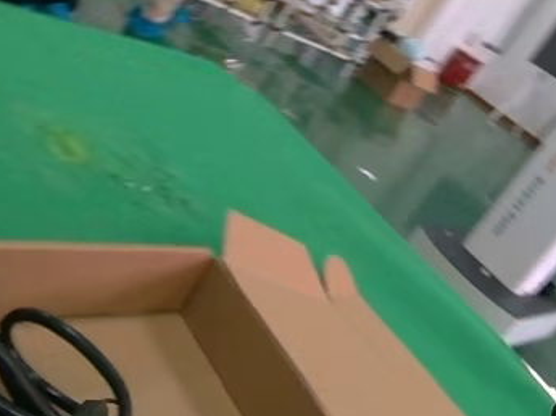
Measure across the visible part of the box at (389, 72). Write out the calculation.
Physical size ~ 59.6 cm
Edge pixels: (369, 59), (424, 96)
Size in pixels = sqrt((424 - 369)**2 + (96 - 59)**2) = 66 px
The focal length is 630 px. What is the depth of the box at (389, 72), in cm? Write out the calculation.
Depth = focal length * physical size / size in pixels = 630 * 59.6 / 66 = 568.9 cm
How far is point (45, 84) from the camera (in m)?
0.625
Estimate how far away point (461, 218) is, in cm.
380.5
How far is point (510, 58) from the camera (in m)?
7.035
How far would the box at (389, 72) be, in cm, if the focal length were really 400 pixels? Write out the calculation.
Depth = focal length * physical size / size in pixels = 400 * 59.6 / 66 = 361.2 cm
